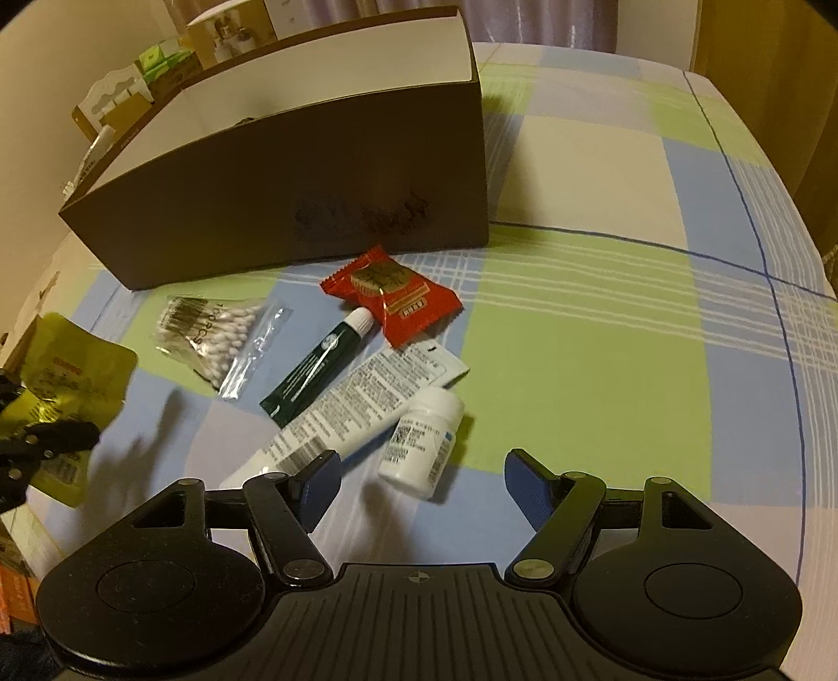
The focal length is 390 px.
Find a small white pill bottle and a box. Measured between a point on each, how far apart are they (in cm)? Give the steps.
Small white pill bottle: at (417, 452), depth ≈ 16.3 cm
Box: at (335, 140), depth ≈ 18.1 cm
Gap in the image plane ≈ 16.2 cm
Depth gap = 18.1 - 16.3 = 1.8 cm
Total distance = √(gap in the image plane² + depth gap²) = √(16.2² + 1.8²) = 16.3 cm
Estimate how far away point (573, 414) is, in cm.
18.6
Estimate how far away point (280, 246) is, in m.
0.257
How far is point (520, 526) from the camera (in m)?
0.164
